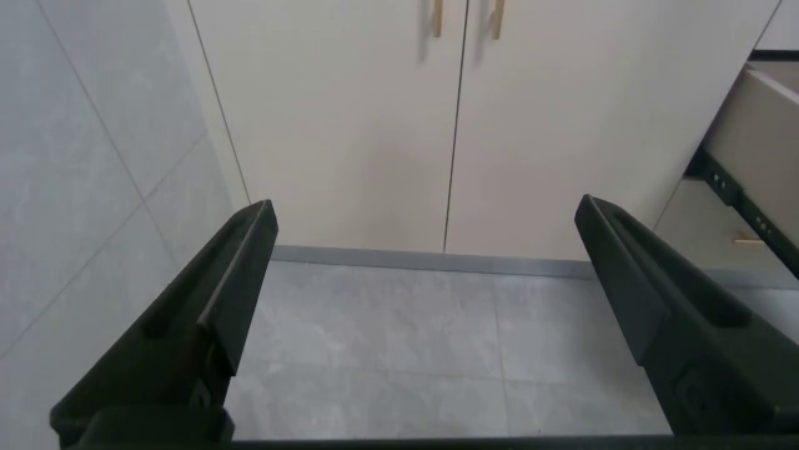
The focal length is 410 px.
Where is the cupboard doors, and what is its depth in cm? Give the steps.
Position in the image: (375, 113)
Edge pixels: (227, 126), (455, 126)
Size in the image = 455 − 227 = 228 px
Actual size ≈ 39.1 cm
Depth = focal length × actual size / size in the image = 410 × 39.1 / 228 = 70.3 cm
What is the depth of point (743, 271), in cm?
89.2
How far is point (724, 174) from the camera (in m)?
0.631
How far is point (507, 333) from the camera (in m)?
0.878
